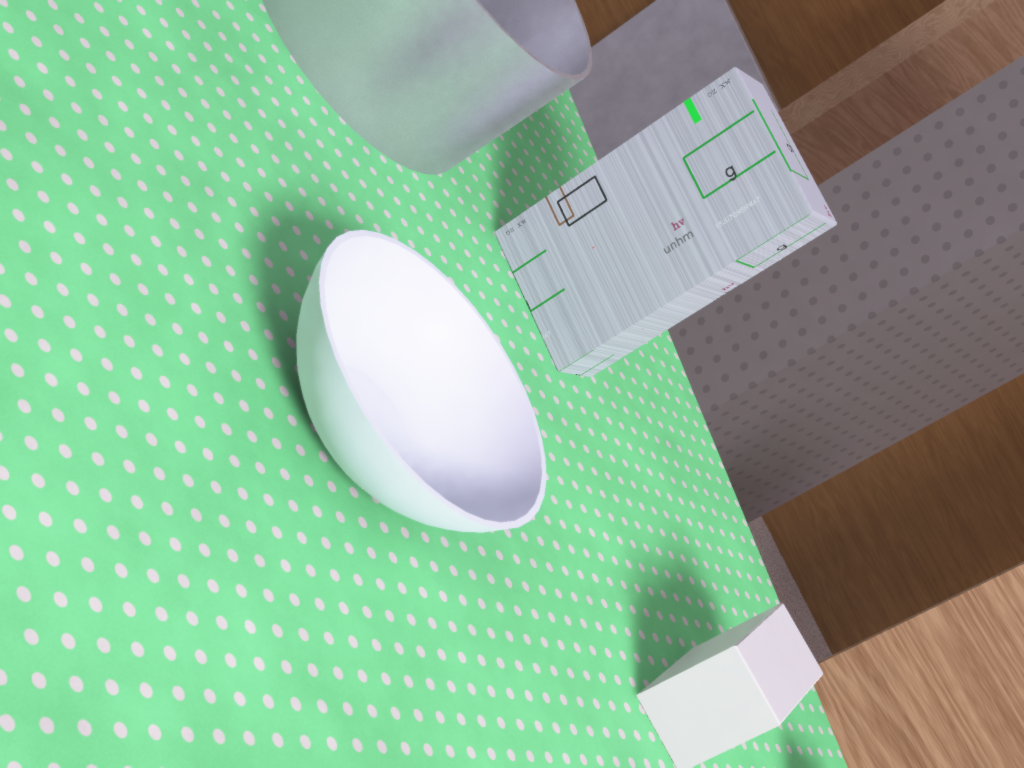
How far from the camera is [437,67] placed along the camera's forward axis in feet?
2.564

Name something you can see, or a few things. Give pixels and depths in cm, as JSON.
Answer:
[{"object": "box", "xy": [663, 225], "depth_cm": 83.2}]

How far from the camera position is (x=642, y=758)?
0.714 metres

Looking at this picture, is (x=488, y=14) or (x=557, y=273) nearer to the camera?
(x=488, y=14)

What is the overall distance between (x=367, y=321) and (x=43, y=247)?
0.167 meters

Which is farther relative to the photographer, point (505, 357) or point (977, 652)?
point (977, 652)

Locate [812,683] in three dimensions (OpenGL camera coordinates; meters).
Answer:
(0.146, -0.145, -0.767)

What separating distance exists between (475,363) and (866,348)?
162.9cm

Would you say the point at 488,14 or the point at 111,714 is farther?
the point at 488,14

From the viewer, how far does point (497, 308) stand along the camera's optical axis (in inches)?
32.96

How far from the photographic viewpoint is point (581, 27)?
2.905ft

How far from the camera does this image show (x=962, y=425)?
141.61 inches

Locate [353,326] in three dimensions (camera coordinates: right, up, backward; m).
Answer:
(-0.068, 0.025, -0.680)

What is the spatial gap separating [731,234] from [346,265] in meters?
0.239

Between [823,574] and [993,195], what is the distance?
1.788 meters

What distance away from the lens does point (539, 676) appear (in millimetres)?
677

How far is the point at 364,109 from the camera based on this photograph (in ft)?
2.619

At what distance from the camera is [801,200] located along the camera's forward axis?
2.605 feet
